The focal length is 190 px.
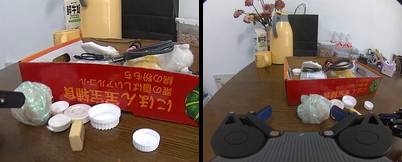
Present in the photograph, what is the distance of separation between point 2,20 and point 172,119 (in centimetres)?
141.4

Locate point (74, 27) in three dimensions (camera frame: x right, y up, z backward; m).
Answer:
(-0.102, 0.218, -0.742)

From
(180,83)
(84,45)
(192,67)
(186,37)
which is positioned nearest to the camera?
(180,83)

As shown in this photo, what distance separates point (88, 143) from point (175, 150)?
98 mm

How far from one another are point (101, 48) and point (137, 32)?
0.367m

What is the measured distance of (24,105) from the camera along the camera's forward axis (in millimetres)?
232

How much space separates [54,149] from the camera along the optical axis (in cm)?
20.0

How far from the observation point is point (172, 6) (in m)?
0.574

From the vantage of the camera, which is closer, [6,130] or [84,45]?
[6,130]

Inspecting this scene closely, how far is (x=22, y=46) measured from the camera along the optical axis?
1210mm

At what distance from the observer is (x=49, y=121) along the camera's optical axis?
23.2 centimetres

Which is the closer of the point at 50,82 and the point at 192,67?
the point at 50,82

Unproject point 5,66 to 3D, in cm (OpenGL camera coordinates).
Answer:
(-75.9, 15.4, -140.3)

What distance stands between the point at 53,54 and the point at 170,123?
0.263 meters

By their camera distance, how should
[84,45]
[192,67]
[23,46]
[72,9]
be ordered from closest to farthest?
1. [84,45]
2. [192,67]
3. [72,9]
4. [23,46]

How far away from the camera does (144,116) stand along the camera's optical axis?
24.4 centimetres

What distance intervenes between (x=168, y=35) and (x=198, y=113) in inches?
18.43

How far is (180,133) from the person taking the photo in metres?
0.209

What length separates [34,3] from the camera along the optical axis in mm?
1037

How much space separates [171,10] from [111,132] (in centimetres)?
52.5

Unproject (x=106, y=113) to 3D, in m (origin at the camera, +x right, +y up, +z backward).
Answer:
(0.009, -0.040, -0.235)

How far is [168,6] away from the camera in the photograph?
1.915 feet

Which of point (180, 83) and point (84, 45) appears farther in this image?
point (84, 45)
